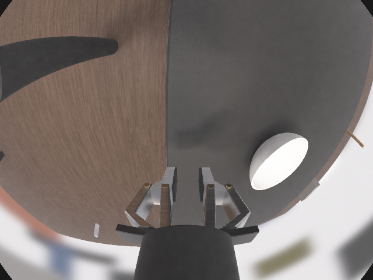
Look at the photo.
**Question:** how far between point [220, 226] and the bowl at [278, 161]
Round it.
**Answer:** 41 cm

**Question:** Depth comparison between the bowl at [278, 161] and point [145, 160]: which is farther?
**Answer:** point [145, 160]

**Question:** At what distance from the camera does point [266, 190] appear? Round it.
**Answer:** 34 cm

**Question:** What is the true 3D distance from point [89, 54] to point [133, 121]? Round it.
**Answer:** 54 cm

